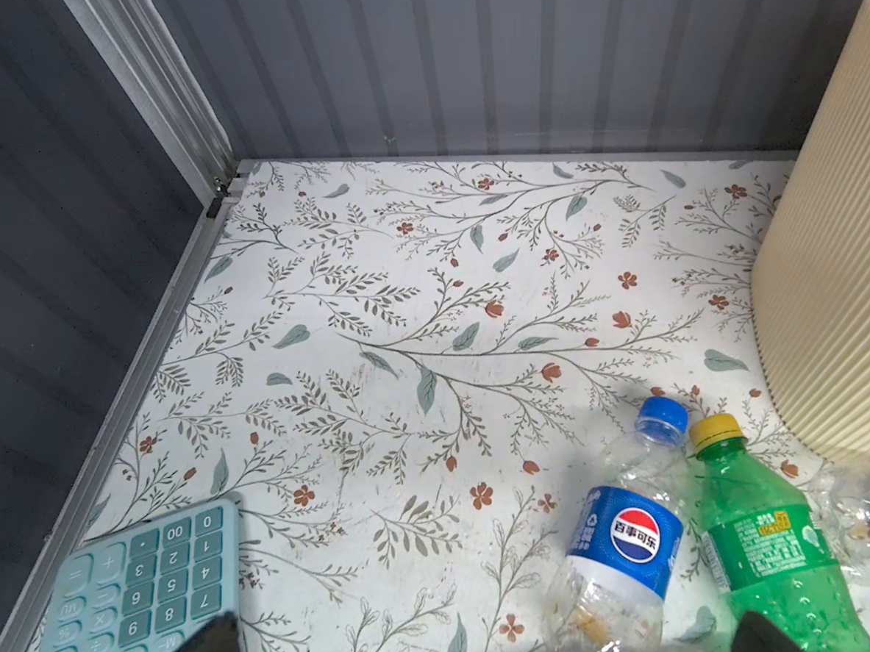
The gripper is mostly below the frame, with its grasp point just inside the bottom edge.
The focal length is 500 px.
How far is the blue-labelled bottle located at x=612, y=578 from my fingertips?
18.5cm.
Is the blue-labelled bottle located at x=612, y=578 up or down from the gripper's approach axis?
Down.
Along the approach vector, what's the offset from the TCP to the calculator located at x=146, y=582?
16.4cm.
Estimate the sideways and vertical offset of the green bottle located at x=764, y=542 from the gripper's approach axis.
Right by 15.1cm, down by 10.9cm.
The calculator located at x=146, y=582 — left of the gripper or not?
Yes.
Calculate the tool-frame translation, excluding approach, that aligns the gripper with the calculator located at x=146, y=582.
Left by 21.1cm, down by 17.2cm.
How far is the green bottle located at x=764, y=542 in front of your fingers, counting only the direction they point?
13.0cm.
